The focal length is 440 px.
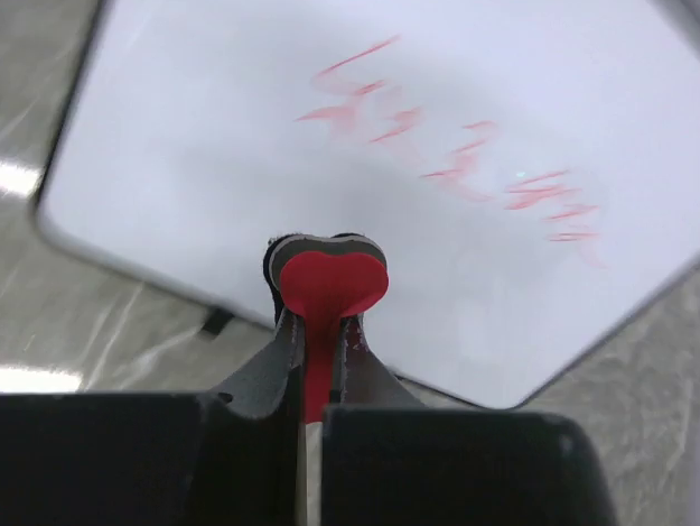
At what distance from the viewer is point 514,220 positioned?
28.8 centimetres

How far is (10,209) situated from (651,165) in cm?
40.7

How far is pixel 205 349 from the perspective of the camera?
1.074 ft

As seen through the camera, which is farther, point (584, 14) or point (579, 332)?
point (579, 332)

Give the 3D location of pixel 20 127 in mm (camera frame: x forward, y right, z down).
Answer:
(274, -209, -86)

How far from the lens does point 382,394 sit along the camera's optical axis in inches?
3.13

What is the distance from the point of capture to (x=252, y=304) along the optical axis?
0.990ft

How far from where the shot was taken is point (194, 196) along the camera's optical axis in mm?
251

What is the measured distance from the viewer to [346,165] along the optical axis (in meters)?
0.252

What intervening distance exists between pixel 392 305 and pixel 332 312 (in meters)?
0.191

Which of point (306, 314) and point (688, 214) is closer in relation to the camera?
point (306, 314)

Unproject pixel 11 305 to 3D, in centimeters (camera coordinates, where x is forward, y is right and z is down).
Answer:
(27.6, -21.7, 2.7)

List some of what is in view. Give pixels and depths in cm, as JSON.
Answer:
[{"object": "red-and-black eraser", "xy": [326, 284], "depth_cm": 13.0}]

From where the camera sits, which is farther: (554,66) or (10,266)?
(10,266)

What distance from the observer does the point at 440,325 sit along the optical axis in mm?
336

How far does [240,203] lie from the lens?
257 millimetres

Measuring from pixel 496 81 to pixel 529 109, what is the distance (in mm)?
27

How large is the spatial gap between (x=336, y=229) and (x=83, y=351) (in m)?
0.192
